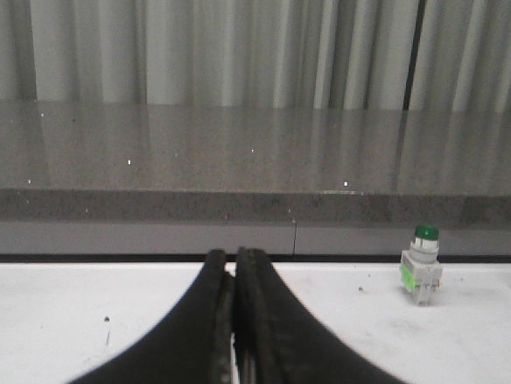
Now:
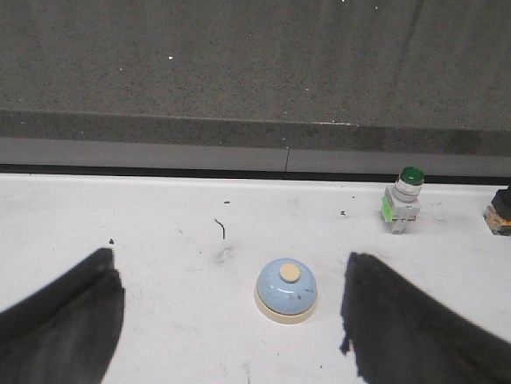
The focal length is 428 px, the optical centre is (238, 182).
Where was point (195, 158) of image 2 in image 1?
[200, 239]
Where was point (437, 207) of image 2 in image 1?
[460, 281]
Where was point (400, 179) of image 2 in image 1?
[414, 237]
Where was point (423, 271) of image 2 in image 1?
[461, 339]
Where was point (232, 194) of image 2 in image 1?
hidden
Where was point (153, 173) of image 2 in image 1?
[155, 258]
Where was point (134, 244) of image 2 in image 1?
[132, 320]
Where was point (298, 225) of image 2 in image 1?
[314, 300]
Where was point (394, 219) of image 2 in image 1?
[417, 286]
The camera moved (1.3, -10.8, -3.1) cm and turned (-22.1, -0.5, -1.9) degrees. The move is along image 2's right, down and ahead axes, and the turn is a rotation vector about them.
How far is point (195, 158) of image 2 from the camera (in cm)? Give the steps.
Same point in image 1: (200, 239)
Lens distortion: small
Corrected for the turn = (200, 239) rotated by (22.1, 0.5, 1.9) degrees = (204, 70)
Disparity in y = 70 - 158 = -88 px
Pixels from centre = 70 - 182 = -112 px
Depth = (focal length * move down - pixels from centre * move ahead) / disparity = (428 * (-10.8) - (-112) * (-3.1)) / (-88) = (-4622.4 - 347.2) / (-88) = -4969.6 / (-88) = 56.5 cm
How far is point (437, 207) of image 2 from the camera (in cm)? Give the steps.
Same point in image 1: (460, 281)
Lens distortion: small
Corrected for the turn = (460, 281) rotated by (22.1, 0.5, 1.9) degrees = (460, 121)
Disparity in y = 121 - 207 = -86 px
Pixels from centre = 121 - 182 = -61 px
Depth = (focal length * move down - pixels from centre * move ahead) / disparity = (428 * (-10.8) - (-61) * (-3.1)) / (-86) = (-4622.4 - 189.1) / (-86) = -4811.5 / (-86) = 55.9 cm
